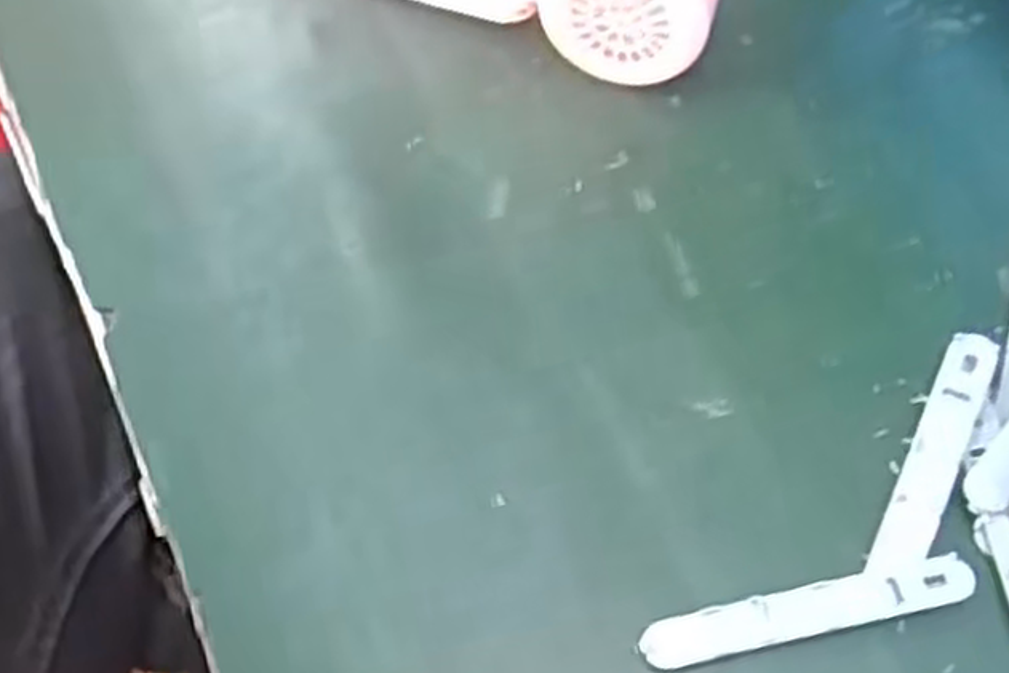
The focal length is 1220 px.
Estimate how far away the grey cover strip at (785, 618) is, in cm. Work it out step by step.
Opposite edges: (639, 651), (973, 572)
Physical size: about 9.7 cm
Size in the image = sqrt((973 - 639)^2 + (651 - 572)^2) = 343 px
Depth = focal length * physical size / size in the image = 1220 * 9.7 / 343 = 34.5 cm
